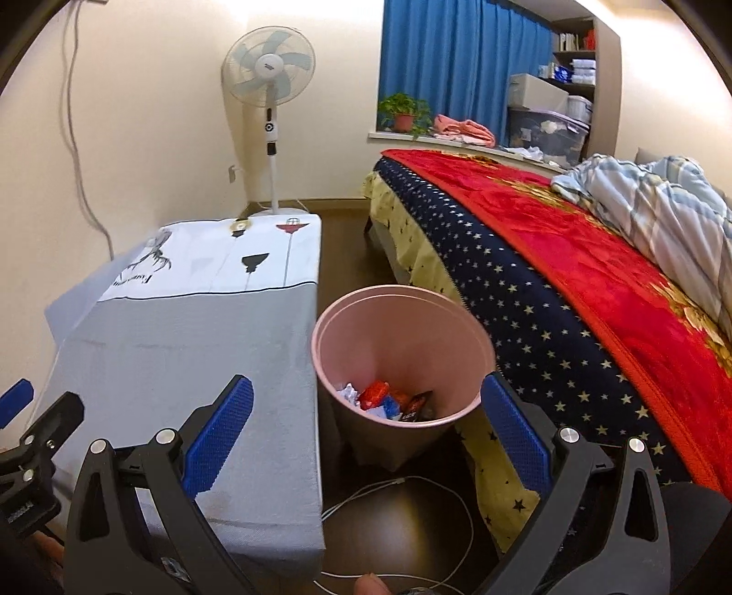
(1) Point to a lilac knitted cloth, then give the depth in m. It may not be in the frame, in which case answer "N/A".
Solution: N/A
(2) How far off is the pink bin from whoever took this picture? It may not be in the frame, in which case answer "N/A".
Solution: 0.534 m
(3) Given pixel [384, 90] and pixel [591, 360], return the one farther from the camera.
Solution: pixel [384, 90]
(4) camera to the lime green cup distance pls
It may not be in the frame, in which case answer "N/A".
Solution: N/A
